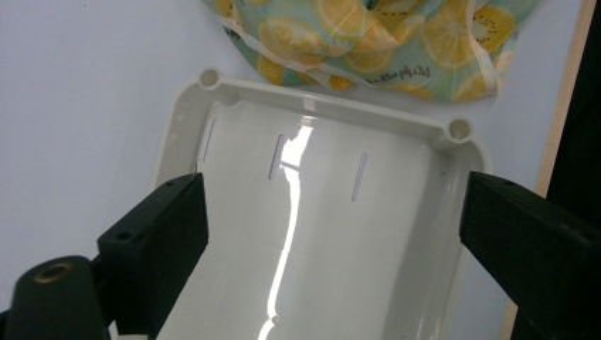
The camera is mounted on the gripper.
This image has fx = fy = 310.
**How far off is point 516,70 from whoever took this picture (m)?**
0.211 m

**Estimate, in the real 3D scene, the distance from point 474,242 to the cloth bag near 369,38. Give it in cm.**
10.7 cm

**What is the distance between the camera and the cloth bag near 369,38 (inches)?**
5.9 in

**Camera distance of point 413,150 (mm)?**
216 mm

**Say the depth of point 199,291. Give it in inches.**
9.3 in

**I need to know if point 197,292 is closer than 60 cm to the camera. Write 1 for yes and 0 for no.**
1

